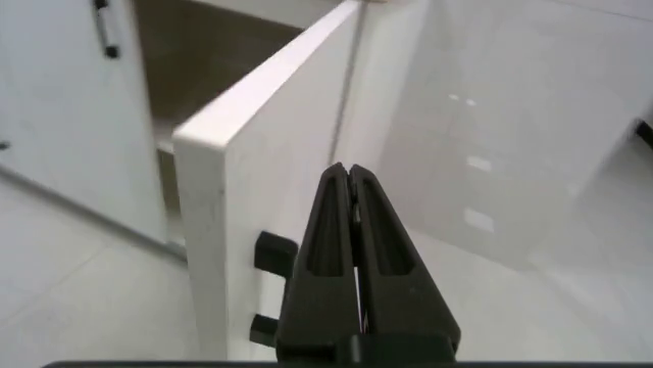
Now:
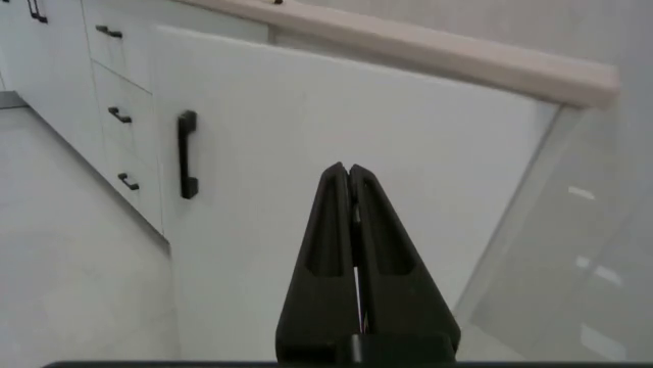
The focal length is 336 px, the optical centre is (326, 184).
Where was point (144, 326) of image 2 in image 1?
[59, 284]
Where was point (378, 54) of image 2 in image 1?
out of view
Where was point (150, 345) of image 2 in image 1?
[72, 297]
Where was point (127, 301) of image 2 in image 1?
[30, 267]
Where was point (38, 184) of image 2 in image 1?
out of view
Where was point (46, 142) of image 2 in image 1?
out of view
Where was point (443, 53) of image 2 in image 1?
out of view
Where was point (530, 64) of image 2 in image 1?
out of view
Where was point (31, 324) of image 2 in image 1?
out of view
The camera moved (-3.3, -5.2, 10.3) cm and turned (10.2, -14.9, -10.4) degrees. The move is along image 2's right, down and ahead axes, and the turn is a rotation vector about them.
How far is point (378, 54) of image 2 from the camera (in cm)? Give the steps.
In image 1: out of view, so can't triangulate
Estimated depth ≈ 38.8 cm
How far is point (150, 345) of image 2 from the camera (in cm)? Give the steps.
In image 1: (72, 297)
Lens distortion: small
With the camera's turn undone = (72, 297) rotated by (-10.2, 14.9, 10.4) degrees = (159, 308)
Parallax in y = 308 - 345 = -37 px
Pixels from centre = 308 - 184 = 124 px
Depth = (focal length · move down - pixels from centre · move ahead) / parallax = (336 · (-5.2) - 124 · 10.3) / (-37) = (-1747.2 - 1277.2) / (-37) = -3024.4 / (-37) = 81.7 cm
